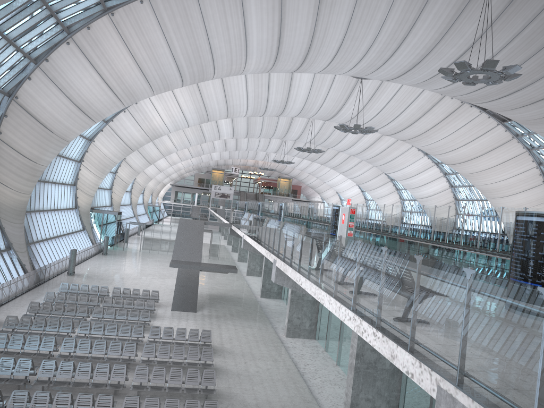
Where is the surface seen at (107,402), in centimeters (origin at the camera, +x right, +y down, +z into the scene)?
(-439, 531, 1257)

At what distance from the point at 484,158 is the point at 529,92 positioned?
18842 millimetres

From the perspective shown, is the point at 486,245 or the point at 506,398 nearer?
the point at 506,398

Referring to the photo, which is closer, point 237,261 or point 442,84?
point 442,84

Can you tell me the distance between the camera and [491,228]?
14067 mm

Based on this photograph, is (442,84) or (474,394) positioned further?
(442,84)

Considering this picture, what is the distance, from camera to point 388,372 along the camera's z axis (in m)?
14.4

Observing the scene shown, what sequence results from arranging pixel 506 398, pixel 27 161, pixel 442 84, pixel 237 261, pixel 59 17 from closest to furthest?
1. pixel 506 398
2. pixel 59 17
3. pixel 27 161
4. pixel 442 84
5. pixel 237 261

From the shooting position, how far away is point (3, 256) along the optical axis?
2755 cm

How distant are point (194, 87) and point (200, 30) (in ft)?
55.5

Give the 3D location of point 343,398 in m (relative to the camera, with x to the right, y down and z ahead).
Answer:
(2.56, 6.97, 16.91)

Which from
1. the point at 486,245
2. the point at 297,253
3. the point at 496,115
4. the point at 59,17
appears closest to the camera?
the point at 297,253

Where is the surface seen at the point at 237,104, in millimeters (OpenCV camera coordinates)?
(-3387, -9846, 46569)

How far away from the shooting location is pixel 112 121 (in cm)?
4264

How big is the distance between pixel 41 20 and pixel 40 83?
499 cm

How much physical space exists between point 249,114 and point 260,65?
1887cm

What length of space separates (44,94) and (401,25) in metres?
20.6

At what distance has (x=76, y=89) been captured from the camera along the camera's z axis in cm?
2643

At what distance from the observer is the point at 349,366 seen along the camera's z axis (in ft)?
48.1

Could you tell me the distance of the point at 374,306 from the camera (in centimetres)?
624

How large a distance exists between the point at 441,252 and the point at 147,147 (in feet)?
176

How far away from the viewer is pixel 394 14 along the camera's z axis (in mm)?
26834

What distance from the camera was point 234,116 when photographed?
50.1m
